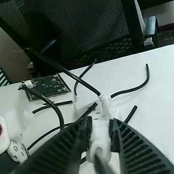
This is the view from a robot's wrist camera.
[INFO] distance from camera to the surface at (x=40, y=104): 16.3 inches
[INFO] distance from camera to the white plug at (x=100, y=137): 4.9 inches
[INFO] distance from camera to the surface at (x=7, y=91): 19.9 inches
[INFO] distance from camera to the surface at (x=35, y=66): 32.4 inches
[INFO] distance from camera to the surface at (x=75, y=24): 26.7 inches
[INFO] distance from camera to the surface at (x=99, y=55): 29.1 inches
